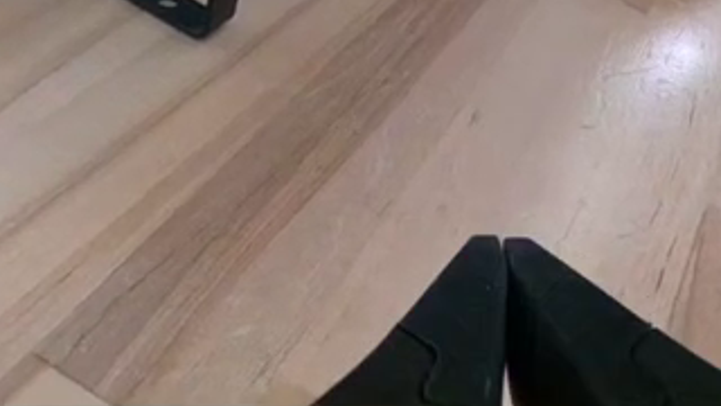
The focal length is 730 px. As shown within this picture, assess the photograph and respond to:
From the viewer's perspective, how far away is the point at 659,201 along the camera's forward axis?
24.5 cm

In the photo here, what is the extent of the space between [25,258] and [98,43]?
0.258ft

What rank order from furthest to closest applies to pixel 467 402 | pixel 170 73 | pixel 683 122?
pixel 683 122 → pixel 170 73 → pixel 467 402

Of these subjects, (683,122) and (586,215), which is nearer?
(586,215)

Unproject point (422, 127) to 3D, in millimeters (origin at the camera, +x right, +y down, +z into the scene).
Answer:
(21, -25, 240)

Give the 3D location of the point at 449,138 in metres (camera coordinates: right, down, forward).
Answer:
(0.030, -0.021, 0.240)

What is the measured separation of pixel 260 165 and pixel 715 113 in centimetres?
19.2

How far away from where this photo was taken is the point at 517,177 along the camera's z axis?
23.6cm

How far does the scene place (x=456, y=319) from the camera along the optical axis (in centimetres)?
7.8

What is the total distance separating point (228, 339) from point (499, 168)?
0.105 m

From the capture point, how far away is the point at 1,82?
0.211m

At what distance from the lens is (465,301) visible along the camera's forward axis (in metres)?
0.082

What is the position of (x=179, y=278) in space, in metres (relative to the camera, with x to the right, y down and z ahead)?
(-0.044, 0.018, 0.186)

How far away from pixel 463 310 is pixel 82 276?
0.127 metres

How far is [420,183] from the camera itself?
0.734 feet

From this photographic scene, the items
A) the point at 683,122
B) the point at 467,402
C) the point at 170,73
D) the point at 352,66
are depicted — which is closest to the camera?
the point at 467,402

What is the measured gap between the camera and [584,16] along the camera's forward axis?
1.013 ft

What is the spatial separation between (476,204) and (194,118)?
0.289 ft

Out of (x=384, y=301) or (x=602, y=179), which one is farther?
(x=602, y=179)

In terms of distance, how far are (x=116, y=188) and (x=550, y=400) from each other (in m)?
0.149

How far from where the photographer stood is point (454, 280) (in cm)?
8.9

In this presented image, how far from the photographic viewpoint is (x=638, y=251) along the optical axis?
228 millimetres

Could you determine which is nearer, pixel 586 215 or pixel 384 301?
pixel 384 301
